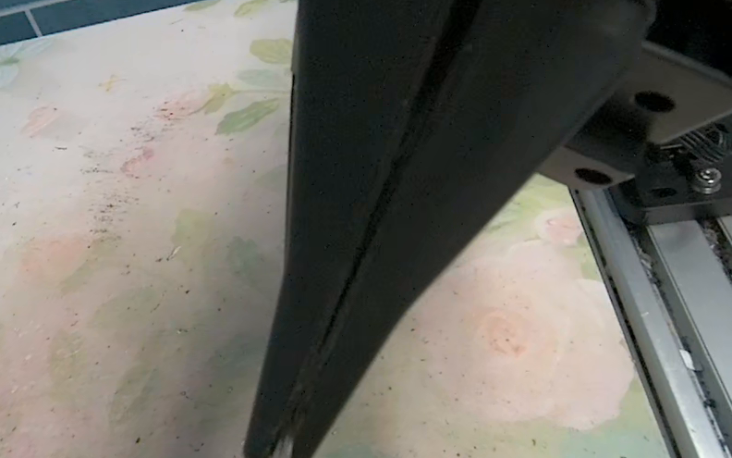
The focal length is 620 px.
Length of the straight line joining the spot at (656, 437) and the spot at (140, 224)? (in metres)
0.292m
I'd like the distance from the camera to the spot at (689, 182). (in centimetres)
33.7cm
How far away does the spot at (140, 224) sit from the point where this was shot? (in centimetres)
38.0cm
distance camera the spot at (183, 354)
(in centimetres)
30.6cm
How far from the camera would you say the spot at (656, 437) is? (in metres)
0.260m
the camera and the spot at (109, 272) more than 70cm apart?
no
